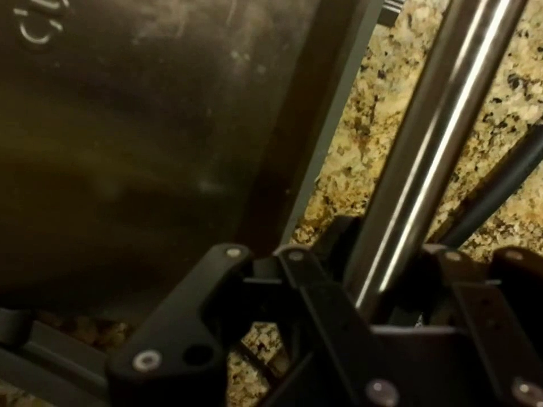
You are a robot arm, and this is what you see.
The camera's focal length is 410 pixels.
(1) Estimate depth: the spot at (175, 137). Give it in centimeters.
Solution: About 25.8 cm from the camera.
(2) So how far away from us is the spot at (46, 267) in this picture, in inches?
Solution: About 10.6 in from the camera.
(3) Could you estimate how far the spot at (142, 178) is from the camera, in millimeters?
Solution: It's about 263 mm away.
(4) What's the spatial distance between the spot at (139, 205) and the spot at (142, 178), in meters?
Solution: It comes to 0.018 m.
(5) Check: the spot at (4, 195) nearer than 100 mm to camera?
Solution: Nope
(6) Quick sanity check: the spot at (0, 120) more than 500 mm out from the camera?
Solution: Nope
